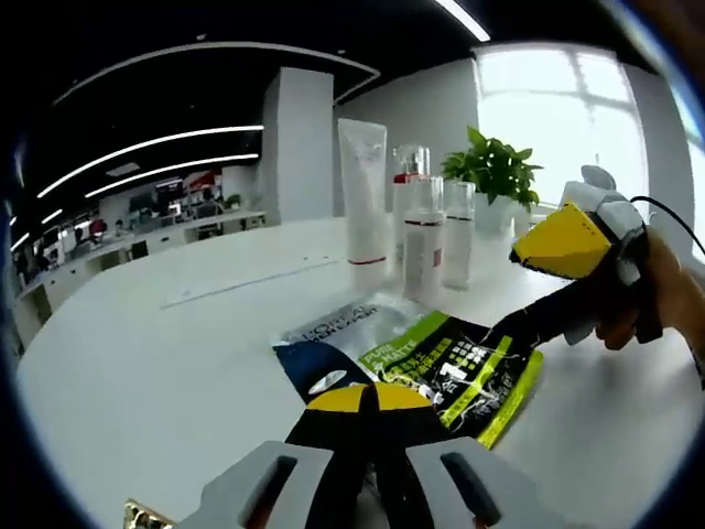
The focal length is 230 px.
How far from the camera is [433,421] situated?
7.1cm

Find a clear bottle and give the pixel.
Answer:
[459,231]

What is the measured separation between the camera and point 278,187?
2363 millimetres

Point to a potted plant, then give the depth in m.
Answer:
(496, 171), 0.606 m

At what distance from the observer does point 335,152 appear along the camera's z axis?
10.476ft

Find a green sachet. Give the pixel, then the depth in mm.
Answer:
[468, 369], 117 mm

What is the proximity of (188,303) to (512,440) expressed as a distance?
32.4 cm

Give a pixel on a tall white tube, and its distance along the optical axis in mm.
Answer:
(364, 193), 226 mm

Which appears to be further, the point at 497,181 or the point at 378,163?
the point at 497,181

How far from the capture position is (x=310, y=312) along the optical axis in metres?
0.208

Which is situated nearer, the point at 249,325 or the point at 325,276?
the point at 249,325

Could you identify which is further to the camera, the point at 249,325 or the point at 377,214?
the point at 377,214

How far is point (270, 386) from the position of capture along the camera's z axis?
12.2 centimetres

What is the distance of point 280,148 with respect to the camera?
2196 mm

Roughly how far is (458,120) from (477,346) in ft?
8.472

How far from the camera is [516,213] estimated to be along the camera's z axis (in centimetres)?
61.9

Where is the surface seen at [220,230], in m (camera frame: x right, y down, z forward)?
(-2.328, -0.764, 3.241)

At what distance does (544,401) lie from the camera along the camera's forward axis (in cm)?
9.1

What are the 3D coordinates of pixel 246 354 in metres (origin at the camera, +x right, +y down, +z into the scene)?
(-0.086, 0.056, 0.148)

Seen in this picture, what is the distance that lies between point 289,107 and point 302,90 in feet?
0.956

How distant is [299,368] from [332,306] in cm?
8.9

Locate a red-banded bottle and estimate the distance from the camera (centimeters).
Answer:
(423,237), 19.5 centimeters

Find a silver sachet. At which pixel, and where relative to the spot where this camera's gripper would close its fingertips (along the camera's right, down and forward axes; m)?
(339, 327), offset (-0.016, -0.012, 0.052)
